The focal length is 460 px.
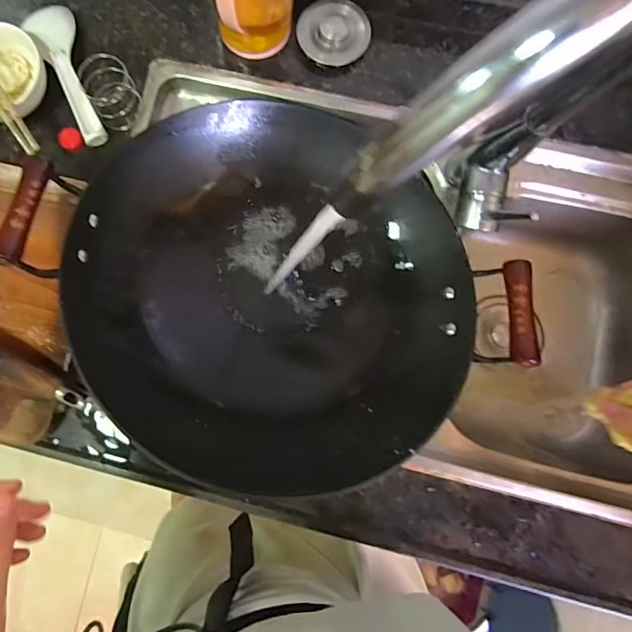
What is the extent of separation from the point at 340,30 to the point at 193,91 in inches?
7.43

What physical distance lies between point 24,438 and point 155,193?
0.955 ft

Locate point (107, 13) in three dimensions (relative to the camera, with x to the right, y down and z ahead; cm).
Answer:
(-25.6, -37.3, 49.4)

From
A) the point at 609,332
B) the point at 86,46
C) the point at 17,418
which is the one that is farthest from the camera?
the point at 609,332

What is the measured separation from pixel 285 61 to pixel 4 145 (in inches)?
13.78

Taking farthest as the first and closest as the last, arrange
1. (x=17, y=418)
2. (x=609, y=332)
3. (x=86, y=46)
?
(x=609, y=332)
(x=86, y=46)
(x=17, y=418)

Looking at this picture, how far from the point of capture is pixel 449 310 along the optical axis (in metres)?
0.54

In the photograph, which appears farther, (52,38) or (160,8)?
(160,8)

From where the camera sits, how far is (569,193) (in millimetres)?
598

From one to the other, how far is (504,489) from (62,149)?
61.0 cm

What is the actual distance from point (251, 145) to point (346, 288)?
212 millimetres

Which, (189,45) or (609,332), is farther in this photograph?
(609,332)

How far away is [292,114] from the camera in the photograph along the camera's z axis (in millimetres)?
533

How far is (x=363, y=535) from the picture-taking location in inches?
20.17

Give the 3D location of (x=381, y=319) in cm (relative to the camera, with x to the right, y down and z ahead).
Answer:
(7.1, 0.2, 56.4)

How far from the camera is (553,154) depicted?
0.58 meters

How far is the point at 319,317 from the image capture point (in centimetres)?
57.3

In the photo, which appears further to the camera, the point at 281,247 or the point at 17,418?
the point at 281,247

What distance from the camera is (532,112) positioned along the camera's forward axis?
412 mm

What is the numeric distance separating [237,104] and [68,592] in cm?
125.6

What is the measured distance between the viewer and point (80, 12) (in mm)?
486

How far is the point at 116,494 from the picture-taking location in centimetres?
122.6

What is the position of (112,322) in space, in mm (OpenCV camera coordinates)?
(-210, 7, 447)
